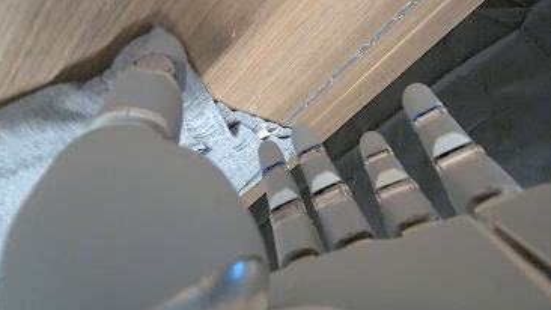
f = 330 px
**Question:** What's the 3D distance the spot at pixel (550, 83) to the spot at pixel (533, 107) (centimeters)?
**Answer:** Roughly 4 cm.

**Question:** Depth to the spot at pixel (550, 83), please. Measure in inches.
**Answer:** Roughly 22 in.

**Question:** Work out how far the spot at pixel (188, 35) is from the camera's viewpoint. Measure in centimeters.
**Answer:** Roughly 20 cm.

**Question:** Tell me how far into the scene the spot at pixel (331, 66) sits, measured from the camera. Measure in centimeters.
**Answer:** Roughly 39 cm.

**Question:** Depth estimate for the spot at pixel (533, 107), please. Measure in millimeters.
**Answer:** Roughly 558 mm.

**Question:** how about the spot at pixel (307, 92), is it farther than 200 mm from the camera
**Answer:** Yes.

